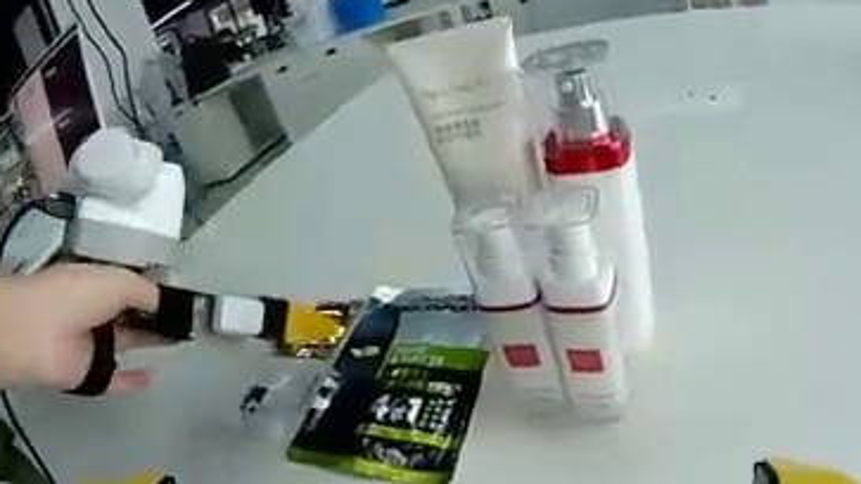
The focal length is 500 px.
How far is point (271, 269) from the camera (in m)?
0.496
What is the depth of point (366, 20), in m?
2.671
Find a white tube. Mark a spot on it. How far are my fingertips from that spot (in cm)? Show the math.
Where the fingertips would meet: at (505, 457), depth: about 12.8 cm
White tube: at (458, 77), depth: about 21.4 cm
Ahead = object depth - fingertip depth = 21.4 - 12.8 = 8.6 cm
Right of the fingertips: about -1.3 cm
Down from the fingertips: about -13.5 cm
Distance = sqrt(ahead^2 + right^2 + down^2) = sqrt(8.6^2 + (-1.3)^2 + (-13.5)^2) = 16.1 cm
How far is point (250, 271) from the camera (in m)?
0.510
